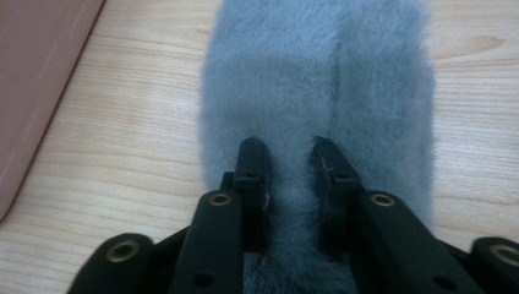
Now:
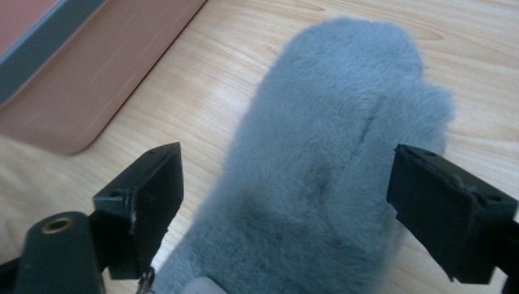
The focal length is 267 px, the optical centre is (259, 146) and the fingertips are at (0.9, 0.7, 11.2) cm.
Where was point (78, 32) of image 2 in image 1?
out of view
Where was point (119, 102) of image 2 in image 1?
[29, 148]
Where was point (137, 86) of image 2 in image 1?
[49, 122]
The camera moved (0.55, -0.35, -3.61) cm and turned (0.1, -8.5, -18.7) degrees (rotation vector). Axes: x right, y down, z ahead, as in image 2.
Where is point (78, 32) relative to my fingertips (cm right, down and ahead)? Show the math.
Same point in image 1: out of view, so can't triangulate
Depth ~ 16.9 cm
Right of the camera = (x - centre x) * depth / focal length = (78 - 259) * 16.9 / 267 = -11.5 cm
Down from the camera = (y - centre y) * depth / focal length = (32 - 146) * 16.9 / 267 = -7.2 cm
From the fingertips = (right, down, depth) - fingertips = (-11.5, -7.2, 16.9) - (0.9, 0.7, 11.2) = (-12.4, -7.9, 5.7) cm
If I closed now, would that point be between the fingertips? no
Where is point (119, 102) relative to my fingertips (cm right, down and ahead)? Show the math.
Same point in image 1: (29, 148)
Lens distortion: small
With the camera's turn undone = (29, 148) rotated by (-0.1, 8.5, 18.7) degrees = (100, 88)
Disparity in x = 100 - 119 = -19 px
Pixels from centre = 100 - 259 = -159 px
Depth = (focal length * move right - pixels from centre * move ahead) / disparity = (267 * 0.55 - (-159) * (-3.61)) / (-19) = (146.85 - 573.99) / (-19) = -427.14 / (-19) = 22.5 cm
Right of the camera = (x - centre x) * depth / focal length = (119 - 259) * 22.5 / 267 = -11.8 cm
Down from the camera = (y - centre y) * depth / focal length = (102 - 146) * 22.5 / 267 = -3.7 cm
From the fingertips = (right, down, depth) - fingertips = (-11.8, -3.7, 22.5) - (0.9, 0.7, 11.2) = (-12.7, -4.4, 11.3) cm
If I closed now, would that point be between the fingertips? no
